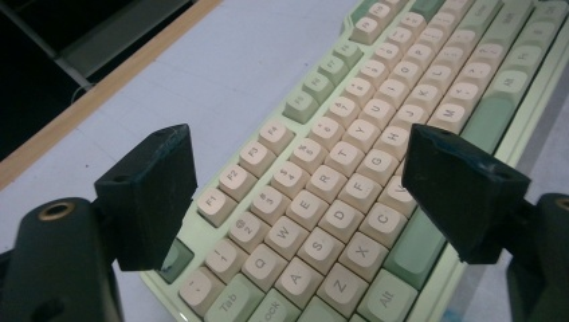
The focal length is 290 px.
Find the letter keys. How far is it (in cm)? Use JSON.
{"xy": [316, 201], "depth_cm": 15.6}
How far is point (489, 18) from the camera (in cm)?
19.9
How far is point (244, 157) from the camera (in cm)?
17.7
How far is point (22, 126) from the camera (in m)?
1.341
